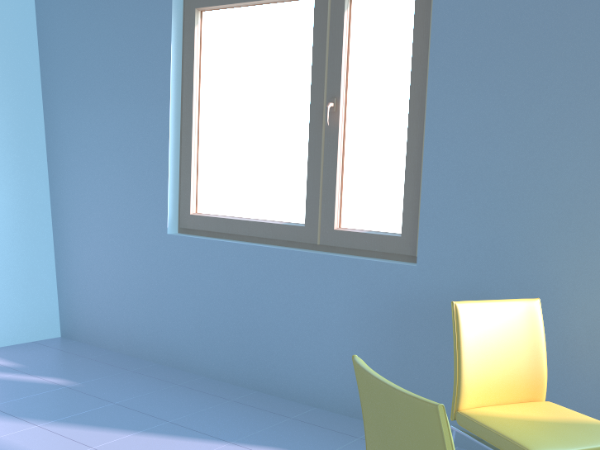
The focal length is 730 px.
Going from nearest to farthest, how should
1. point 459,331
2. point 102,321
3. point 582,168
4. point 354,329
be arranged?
point 459,331, point 582,168, point 354,329, point 102,321

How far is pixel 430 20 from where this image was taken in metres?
2.98

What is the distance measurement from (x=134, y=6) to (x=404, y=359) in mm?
2352

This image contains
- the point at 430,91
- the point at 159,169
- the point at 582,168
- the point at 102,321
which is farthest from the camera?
the point at 102,321

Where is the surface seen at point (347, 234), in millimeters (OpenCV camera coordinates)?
(212, 41, 3263)

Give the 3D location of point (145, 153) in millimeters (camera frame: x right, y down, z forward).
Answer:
(-821, -382, 3953)

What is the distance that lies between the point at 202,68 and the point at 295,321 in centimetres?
142

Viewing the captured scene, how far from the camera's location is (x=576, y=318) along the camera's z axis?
262 centimetres

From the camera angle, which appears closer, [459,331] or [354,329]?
[459,331]

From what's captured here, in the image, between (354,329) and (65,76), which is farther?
(65,76)

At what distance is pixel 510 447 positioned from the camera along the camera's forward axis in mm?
1978

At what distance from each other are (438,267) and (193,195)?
4.83 feet

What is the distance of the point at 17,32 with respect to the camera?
14.4ft

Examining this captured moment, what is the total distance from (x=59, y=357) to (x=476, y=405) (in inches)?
101

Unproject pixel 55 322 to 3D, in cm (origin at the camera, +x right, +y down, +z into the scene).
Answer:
(-148, 59, 446)

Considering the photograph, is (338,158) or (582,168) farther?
(338,158)

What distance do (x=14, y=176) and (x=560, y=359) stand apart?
3.18 metres

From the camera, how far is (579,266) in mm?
2604

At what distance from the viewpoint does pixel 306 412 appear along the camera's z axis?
129 inches

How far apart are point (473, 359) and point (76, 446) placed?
1.55 metres

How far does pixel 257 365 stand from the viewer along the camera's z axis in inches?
139

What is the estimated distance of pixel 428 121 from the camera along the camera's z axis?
2.94 m

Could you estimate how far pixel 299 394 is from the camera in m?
3.39
